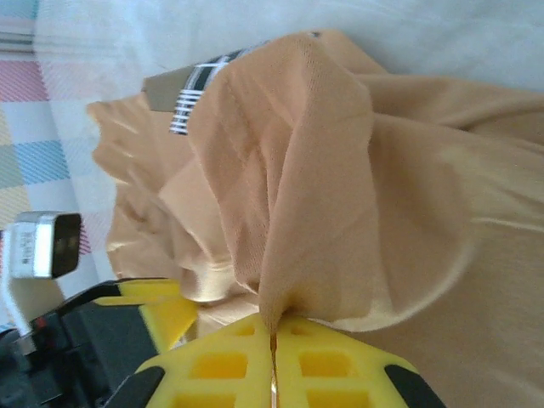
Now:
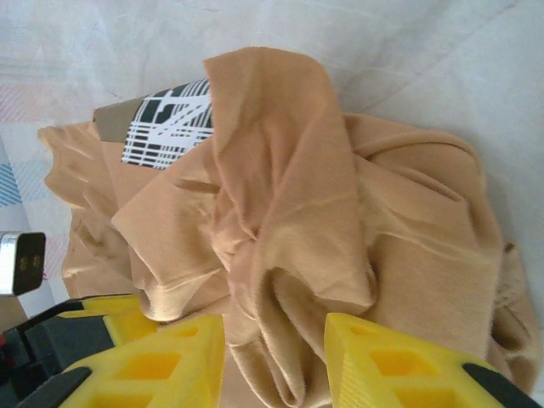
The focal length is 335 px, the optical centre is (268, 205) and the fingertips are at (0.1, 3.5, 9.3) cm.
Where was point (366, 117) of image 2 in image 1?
[458, 81]
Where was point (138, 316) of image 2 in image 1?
[177, 304]
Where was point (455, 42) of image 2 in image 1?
out of view
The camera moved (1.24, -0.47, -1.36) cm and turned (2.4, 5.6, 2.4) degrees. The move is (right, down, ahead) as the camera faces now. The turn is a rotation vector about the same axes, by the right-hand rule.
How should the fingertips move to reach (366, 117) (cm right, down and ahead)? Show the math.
Match in image 1: (458, 81)
Lens distortion: small
Without the rotation = (458, 81) rotated by (-2.4, -5.6, -2.4) degrees = (410, 95)
Disparity in x = 410 - 366 = 44 px
Pixels from centre = 410 - 268 = 142 px
Depth = (focal length · move right - pixels from centre · move ahead) / disparity = (335 · 1.24 - 142 · (-1.36)) / 44 = (415.4 - (-193.12)) / 44 = 608.52 / 44 = 13.8 cm
Right of the camera = (x - centre x) · depth / focal length = (366 - 268) · 13.8 / 335 = 4.0 cm
Down from the camera = (y - centre y) · depth / focal length = (117 - 205) · 13.8 / 335 = -3.6 cm
Offset = (right, down, depth) - fingertips = (4.0, -3.6, 13.8) - (0.1, 3.5, 9.3) = (3.9, -7.1, 4.5) cm
Between the fingers? no
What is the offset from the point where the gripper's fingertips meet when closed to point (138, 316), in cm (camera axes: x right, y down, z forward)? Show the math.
Match in image 1: (177, 304)
Lens distortion: too large to triangulate
Depth by eye ≈ 22.3 cm
Right of the camera = (x - centre x) · depth / focal length = (138 - 268) · 22.3 / 335 = -8.7 cm
Down from the camera = (y - centre y) · depth / focal length = (316 - 205) · 22.3 / 335 = 7.4 cm
Offset = (right, down, depth) - fingertips = (-8.7, 7.4, 22.3) - (0.1, 3.5, 9.3) = (-8.8, 3.9, 13.0) cm
Between the fingers? no
